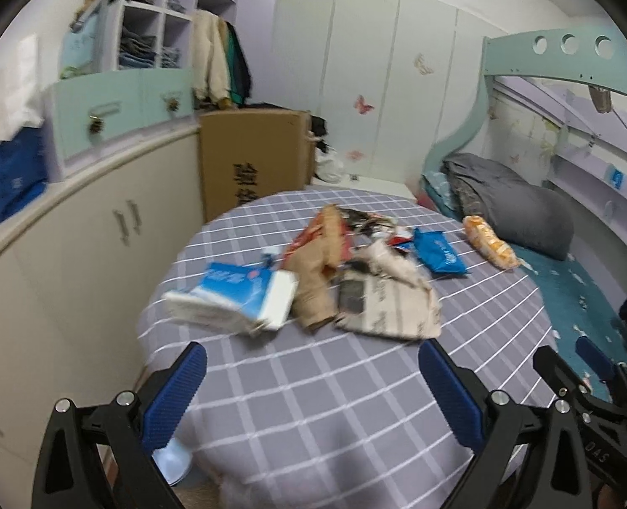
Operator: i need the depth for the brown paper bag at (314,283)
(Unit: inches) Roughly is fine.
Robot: 9 inches
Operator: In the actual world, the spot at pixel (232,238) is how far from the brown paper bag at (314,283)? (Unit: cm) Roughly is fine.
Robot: 18 centimeters
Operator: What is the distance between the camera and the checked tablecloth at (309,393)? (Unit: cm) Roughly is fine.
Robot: 19 centimeters
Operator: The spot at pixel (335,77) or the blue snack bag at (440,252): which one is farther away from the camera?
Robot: the spot at pixel (335,77)
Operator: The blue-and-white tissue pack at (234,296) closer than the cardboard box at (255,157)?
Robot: yes
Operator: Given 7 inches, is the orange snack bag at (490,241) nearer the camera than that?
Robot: no
